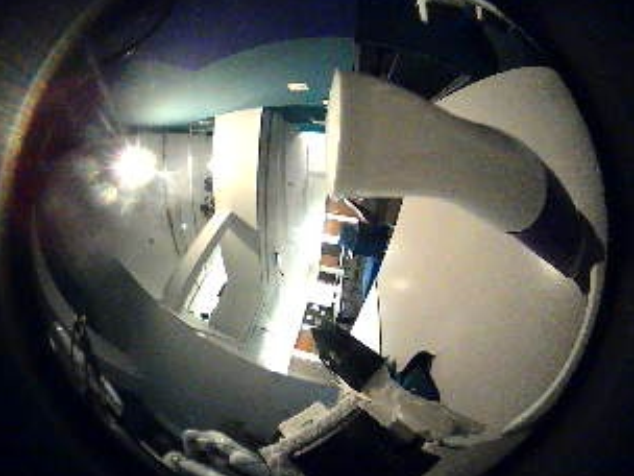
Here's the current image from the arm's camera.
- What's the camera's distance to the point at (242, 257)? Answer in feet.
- Roughly 13.0 ft from the viewpoint.
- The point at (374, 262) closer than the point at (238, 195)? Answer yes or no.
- yes
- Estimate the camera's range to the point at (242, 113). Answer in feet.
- Estimated at 9.5 ft.
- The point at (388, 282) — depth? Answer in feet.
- Its depth is about 2.0 ft.
